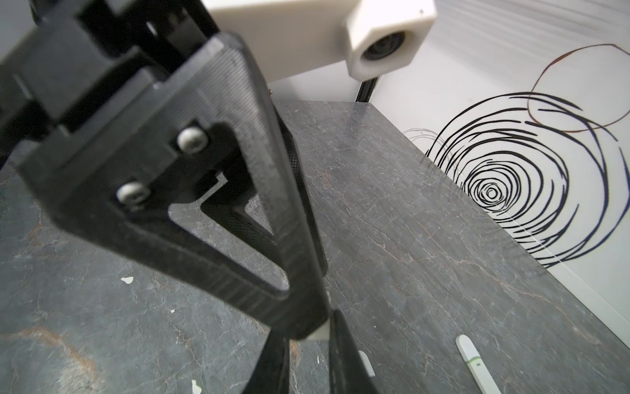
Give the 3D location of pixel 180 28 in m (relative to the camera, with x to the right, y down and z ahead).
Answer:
(-0.035, -0.042, 0.060)

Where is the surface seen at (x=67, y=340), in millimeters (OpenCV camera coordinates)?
(-196, 110, 179)

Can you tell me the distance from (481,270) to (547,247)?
0.18 m

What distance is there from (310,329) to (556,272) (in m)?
0.54

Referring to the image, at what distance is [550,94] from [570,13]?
10.8 centimetres

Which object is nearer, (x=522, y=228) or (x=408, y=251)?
(x=408, y=251)

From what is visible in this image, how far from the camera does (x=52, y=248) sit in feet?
0.72

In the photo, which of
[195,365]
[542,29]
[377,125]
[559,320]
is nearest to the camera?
[195,365]

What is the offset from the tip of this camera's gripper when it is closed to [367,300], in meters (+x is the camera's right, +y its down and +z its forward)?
(0.068, 0.063, 0.163)

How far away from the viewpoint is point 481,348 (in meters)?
0.25

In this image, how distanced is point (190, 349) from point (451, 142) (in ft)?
1.94

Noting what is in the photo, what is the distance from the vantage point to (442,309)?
27.1 cm

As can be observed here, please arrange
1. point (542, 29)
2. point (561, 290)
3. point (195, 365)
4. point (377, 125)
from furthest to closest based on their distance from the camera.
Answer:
1. point (377, 125)
2. point (542, 29)
3. point (561, 290)
4. point (195, 365)

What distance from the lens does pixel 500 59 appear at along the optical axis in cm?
42.2

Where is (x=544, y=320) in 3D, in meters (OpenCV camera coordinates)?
(0.317, 0.156, 0.294)

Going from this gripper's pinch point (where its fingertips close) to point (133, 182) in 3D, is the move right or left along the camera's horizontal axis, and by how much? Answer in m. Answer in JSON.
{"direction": "left", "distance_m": 0.048}

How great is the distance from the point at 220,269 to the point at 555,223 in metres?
0.55

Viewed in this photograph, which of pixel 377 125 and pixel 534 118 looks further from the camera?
pixel 377 125

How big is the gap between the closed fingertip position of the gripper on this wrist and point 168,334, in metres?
0.17

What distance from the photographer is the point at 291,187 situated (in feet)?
0.21

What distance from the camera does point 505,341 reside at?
0.26 m

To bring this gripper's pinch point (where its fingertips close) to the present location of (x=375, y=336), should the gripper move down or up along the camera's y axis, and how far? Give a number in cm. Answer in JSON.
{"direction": "down", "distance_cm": 8.8}

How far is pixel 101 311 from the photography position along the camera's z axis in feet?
0.64

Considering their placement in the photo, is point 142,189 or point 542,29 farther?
point 542,29

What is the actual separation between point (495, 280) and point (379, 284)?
0.624ft

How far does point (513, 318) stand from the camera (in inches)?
11.25

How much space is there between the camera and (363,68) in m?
0.10
